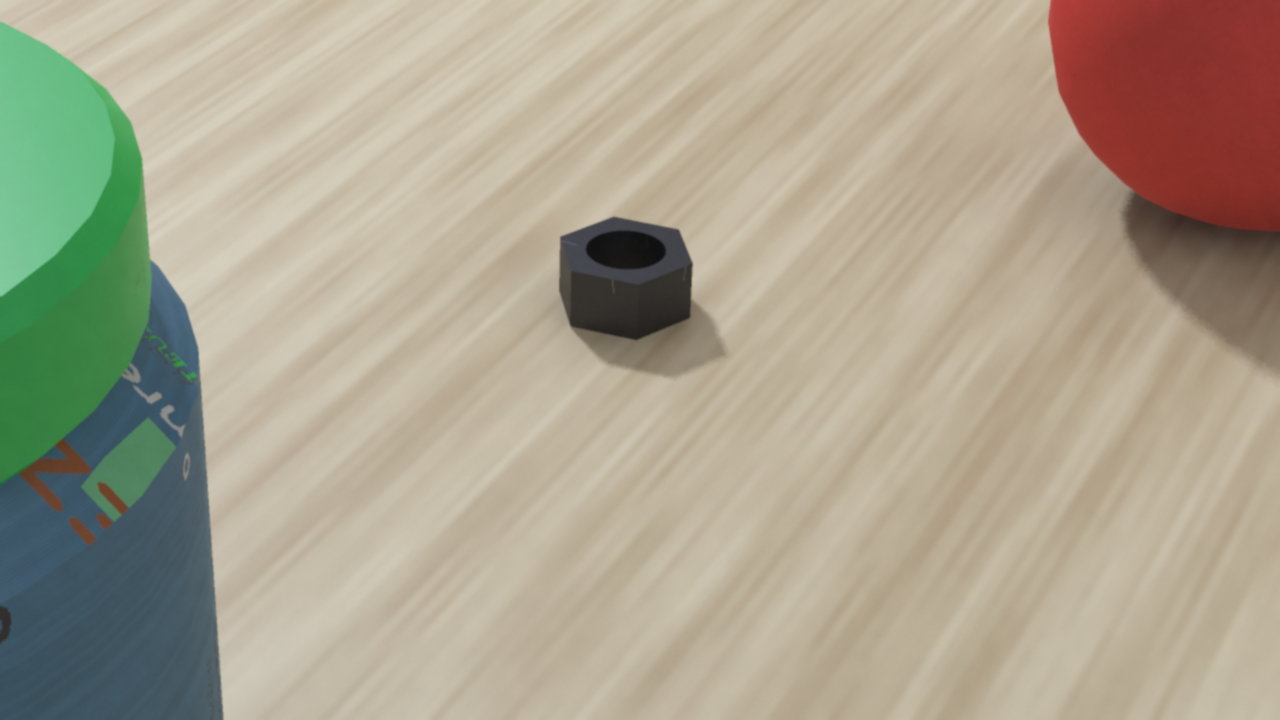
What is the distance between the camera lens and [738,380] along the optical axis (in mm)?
388

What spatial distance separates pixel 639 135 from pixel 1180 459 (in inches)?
5.05

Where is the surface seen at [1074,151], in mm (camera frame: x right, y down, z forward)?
(78, -37, 458)

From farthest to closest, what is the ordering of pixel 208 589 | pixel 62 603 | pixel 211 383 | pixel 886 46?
1. pixel 886 46
2. pixel 211 383
3. pixel 208 589
4. pixel 62 603

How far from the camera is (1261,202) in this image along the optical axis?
0.410m

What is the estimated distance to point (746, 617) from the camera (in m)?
0.338

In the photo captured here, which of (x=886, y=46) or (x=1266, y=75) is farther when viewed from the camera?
(x=886, y=46)

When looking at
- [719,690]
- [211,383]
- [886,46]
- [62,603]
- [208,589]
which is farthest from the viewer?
[886,46]

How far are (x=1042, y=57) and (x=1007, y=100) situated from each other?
2.2 centimetres

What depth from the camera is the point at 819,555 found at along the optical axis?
350 mm

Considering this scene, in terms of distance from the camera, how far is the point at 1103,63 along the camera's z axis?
1.346 ft

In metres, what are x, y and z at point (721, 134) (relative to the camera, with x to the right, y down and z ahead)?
(0.015, -0.041, 0.460)

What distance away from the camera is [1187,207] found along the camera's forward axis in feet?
1.378

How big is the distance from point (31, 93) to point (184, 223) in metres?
0.218

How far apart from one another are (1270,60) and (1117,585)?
96 millimetres

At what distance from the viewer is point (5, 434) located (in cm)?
18.3

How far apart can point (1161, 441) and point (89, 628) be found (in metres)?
0.220

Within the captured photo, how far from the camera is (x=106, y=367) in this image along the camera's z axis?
19.3cm

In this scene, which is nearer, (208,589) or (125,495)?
(125,495)

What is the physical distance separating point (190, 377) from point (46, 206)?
0.074 ft

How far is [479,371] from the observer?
0.388 m

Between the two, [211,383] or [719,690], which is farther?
[211,383]

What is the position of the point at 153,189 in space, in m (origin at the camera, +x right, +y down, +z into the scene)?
(-0.083, -0.029, 0.435)
